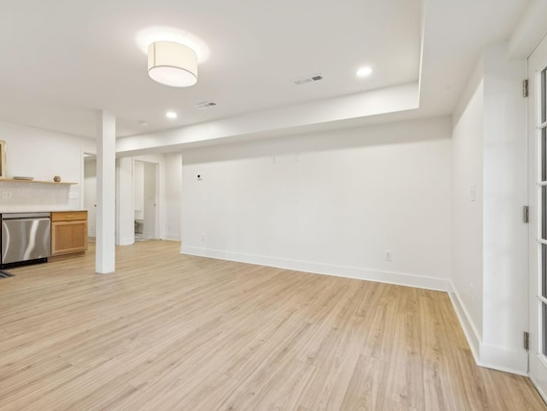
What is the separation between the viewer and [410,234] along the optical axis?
11.5 ft

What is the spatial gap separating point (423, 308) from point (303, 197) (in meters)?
2.21

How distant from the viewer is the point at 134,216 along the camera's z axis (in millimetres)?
6983

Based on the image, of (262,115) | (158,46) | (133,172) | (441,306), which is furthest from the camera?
(133,172)

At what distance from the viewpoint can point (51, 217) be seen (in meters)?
4.60

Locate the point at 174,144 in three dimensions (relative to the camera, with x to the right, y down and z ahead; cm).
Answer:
(-192, -117, 494)

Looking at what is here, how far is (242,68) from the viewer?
272 centimetres

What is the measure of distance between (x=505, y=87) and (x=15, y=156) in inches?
272

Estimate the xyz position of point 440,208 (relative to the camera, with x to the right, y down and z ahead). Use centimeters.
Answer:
(216, 4, 335)

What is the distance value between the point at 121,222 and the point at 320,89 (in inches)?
230

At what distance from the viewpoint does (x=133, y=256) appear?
5.13 meters

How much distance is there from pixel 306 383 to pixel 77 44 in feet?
10.8

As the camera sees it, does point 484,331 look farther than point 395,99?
No

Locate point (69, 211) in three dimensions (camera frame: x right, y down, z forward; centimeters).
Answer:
(-390, 11, 486)

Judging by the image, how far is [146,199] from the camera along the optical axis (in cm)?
780

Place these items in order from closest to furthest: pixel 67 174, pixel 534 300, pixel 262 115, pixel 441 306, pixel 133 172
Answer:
pixel 534 300, pixel 441 306, pixel 262 115, pixel 67 174, pixel 133 172

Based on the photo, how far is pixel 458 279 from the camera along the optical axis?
2.78m

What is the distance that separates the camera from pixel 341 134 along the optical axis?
12.9 feet

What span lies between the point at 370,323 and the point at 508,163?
167 cm

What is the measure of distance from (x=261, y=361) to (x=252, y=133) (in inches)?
127

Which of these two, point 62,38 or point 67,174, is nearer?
point 62,38

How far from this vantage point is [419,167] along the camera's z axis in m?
3.46

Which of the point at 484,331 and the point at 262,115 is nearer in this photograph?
the point at 484,331
